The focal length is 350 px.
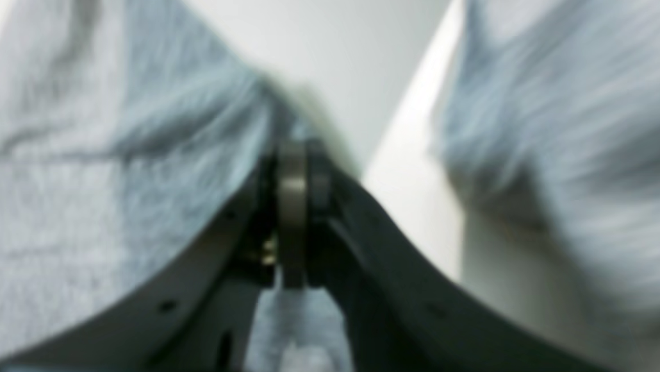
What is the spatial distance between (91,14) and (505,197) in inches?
9.91

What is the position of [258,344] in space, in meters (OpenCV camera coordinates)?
(-0.034, 0.074, 0.162)

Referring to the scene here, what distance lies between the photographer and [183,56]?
0.189 metres

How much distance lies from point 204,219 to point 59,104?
126 mm

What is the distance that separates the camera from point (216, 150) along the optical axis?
0.179 meters

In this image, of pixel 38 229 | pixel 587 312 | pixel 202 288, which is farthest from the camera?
pixel 38 229

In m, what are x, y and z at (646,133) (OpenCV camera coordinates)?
(0.063, -0.011, 0.075)

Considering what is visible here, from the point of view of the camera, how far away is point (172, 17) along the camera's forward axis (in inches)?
7.62

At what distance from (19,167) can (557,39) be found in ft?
0.906

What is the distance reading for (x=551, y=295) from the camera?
14.4cm

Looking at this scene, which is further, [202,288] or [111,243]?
[111,243]

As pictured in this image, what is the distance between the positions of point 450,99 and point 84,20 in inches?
8.74

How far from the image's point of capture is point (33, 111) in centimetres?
20.7

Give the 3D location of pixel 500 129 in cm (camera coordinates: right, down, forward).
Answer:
(6.5, -2.2, 14.0)

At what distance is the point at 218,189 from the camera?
6.93 inches

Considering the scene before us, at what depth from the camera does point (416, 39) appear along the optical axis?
6.52 inches

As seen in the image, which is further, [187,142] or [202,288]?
[187,142]

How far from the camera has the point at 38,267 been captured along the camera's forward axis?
192 millimetres

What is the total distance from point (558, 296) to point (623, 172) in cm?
8.2

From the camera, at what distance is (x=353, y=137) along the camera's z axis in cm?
16.6

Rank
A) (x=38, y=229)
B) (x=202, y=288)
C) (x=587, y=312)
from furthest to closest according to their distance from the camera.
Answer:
1. (x=38, y=229)
2. (x=587, y=312)
3. (x=202, y=288)

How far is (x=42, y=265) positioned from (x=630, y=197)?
0.262 m
